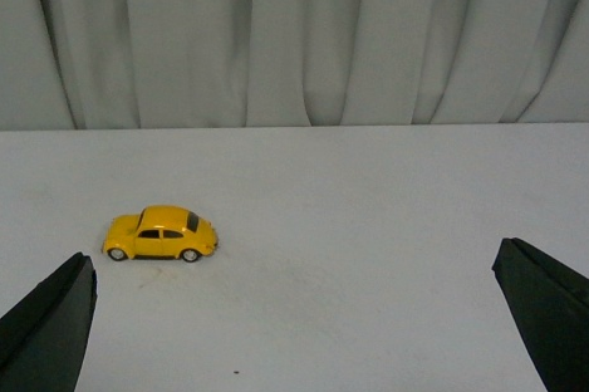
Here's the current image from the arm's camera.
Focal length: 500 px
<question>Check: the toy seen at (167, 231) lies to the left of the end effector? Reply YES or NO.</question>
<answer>YES</answer>
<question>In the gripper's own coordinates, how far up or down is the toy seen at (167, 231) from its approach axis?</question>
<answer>down: 211 mm</answer>
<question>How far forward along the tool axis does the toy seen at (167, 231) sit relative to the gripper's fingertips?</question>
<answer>260 mm</answer>
